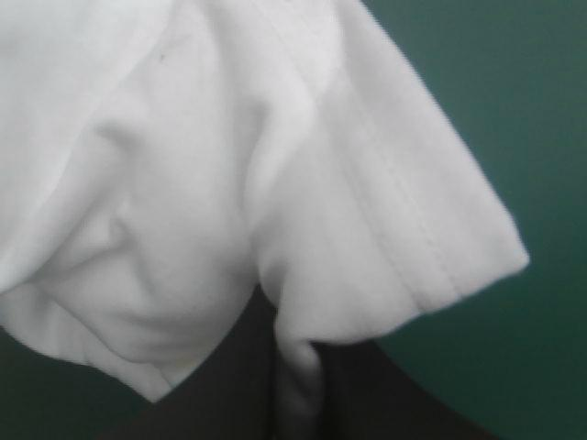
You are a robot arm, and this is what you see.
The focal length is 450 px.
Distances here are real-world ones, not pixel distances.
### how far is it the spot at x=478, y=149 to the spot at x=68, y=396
18.2 cm

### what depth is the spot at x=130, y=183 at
12.8 cm

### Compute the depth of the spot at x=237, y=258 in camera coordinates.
12.2 cm

